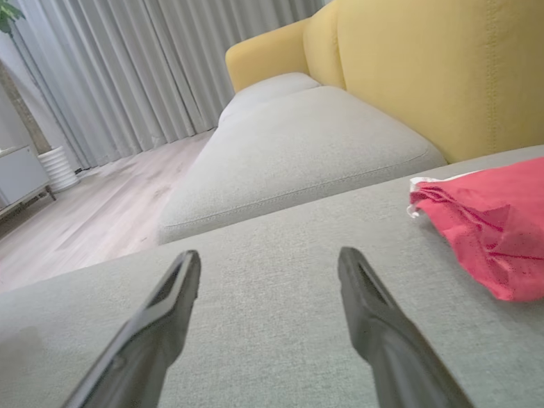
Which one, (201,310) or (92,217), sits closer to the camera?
(201,310)

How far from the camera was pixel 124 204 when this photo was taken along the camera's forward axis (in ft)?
6.908

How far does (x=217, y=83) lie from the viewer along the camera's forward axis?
356.7 cm

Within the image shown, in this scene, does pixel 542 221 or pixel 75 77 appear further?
pixel 75 77

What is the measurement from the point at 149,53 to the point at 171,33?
0.291 metres

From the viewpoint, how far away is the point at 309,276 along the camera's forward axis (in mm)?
279

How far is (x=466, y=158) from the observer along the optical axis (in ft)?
1.921

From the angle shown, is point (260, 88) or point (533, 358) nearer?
point (533, 358)

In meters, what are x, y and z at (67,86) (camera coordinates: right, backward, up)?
(-2.104, -3.532, 1.205)

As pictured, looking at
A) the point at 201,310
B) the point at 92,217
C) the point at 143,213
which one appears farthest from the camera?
the point at 92,217

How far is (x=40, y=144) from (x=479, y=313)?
11.874 ft

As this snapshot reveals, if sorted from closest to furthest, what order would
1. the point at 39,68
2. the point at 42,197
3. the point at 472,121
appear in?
the point at 472,121
the point at 42,197
the point at 39,68

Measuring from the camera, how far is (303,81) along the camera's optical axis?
1.968 meters

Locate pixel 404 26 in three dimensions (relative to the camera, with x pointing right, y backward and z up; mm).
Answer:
(269, -723, 359)

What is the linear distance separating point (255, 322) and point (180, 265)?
0.167 meters

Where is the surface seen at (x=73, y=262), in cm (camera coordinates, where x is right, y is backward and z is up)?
(-89.9, -150.1, -26.3)

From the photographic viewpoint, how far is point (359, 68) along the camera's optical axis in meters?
1.191

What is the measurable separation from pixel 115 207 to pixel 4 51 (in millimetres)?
2447

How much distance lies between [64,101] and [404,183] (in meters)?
4.066

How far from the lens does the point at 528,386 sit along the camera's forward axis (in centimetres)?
16.0

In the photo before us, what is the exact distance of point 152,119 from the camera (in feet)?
12.061

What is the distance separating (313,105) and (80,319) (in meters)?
0.913

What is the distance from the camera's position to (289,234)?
0.360m
